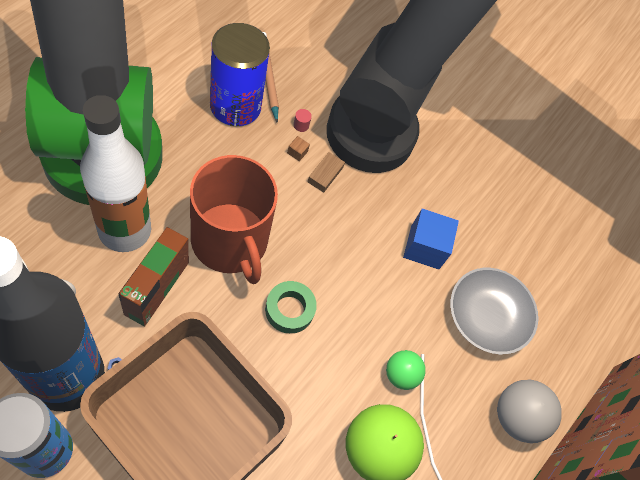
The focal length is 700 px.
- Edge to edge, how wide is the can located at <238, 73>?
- I'd estimate 63 mm.
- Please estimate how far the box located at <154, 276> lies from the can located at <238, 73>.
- I'd say 250 mm.
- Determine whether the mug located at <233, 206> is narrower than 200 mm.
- Yes.
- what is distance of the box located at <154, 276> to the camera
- Close to 721 mm.
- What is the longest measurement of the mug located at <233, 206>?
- That's around 135 mm.
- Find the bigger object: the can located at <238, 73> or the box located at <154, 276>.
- bigger is the can
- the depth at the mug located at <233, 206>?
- The mug located at <233, 206> sits about 841 mm away.
